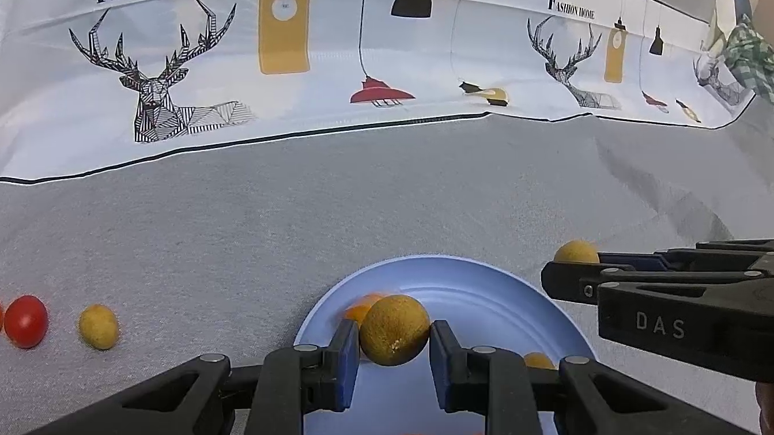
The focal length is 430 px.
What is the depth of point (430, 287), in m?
0.295
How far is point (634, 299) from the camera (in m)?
0.120
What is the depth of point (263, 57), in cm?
45.9
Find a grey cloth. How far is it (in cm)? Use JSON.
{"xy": [293, 216], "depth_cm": 32.8}
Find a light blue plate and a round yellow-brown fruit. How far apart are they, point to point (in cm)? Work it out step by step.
Light blue plate: at (529, 297), depth ≈ 29.3 cm
Round yellow-brown fruit: at (395, 329), depth ≈ 15.4 cm
Gap across the image ≈ 9.5 cm
Depth gap = 29.3 − 15.4 = 13.9 cm
Straight-line distance = √(gap across the image² + depth gap²) = √(9.5² + 13.9²) = 16.8 cm
